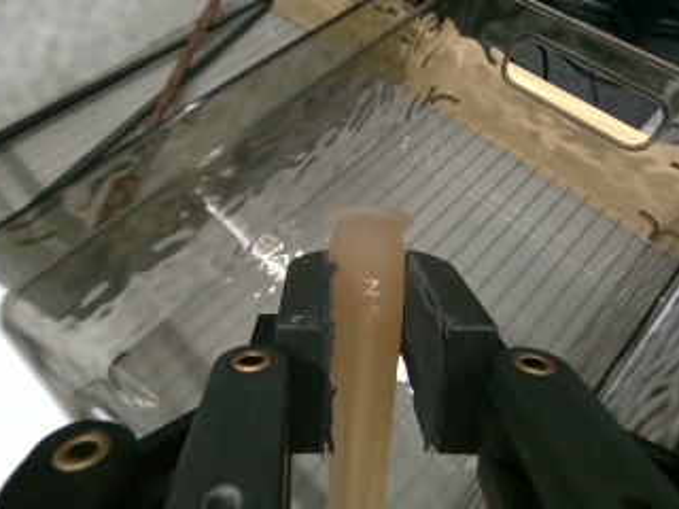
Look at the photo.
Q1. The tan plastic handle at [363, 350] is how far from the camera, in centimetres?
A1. 8.4 cm

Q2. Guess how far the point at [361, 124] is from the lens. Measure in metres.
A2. 0.250 m

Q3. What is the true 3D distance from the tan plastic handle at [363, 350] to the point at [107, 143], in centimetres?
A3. 25.5 cm

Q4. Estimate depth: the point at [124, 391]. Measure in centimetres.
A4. 20.4 cm

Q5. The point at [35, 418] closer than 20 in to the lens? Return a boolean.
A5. true

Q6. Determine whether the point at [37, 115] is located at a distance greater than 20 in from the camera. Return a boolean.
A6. false

